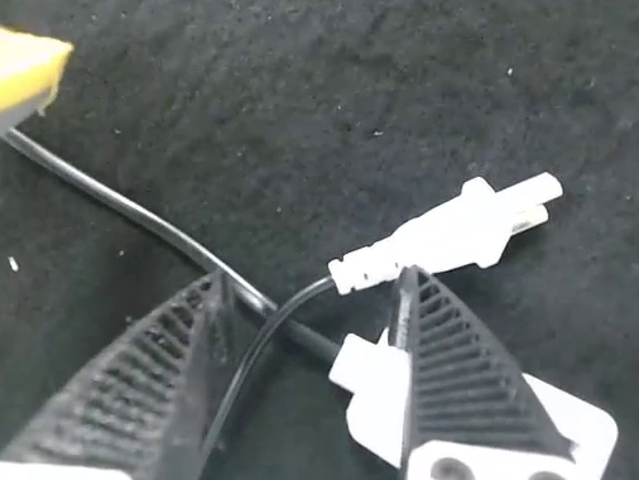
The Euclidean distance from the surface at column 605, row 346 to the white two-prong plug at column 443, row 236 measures 1.8 in.
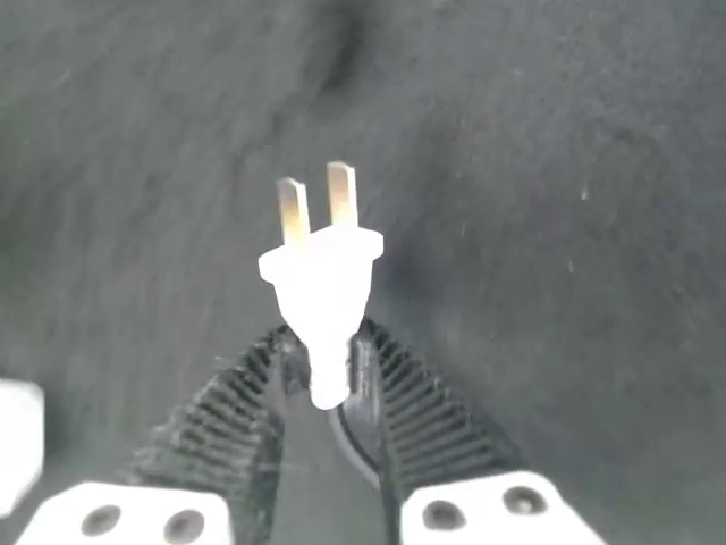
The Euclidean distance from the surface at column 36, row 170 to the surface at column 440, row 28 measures 4.3 in.
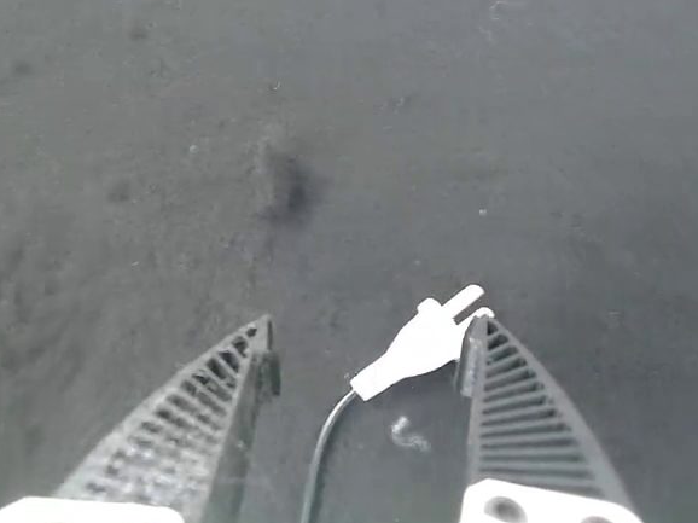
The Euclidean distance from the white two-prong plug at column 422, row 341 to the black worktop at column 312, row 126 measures 4.1 in.
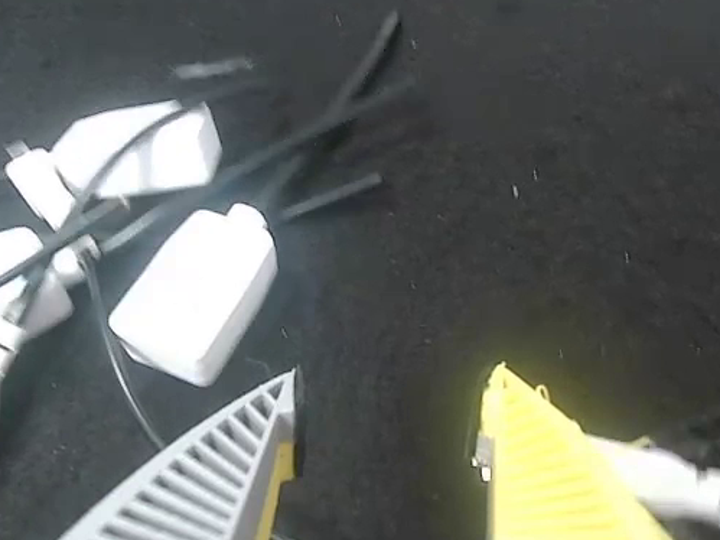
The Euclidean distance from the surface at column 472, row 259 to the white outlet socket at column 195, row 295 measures 3.6 in.
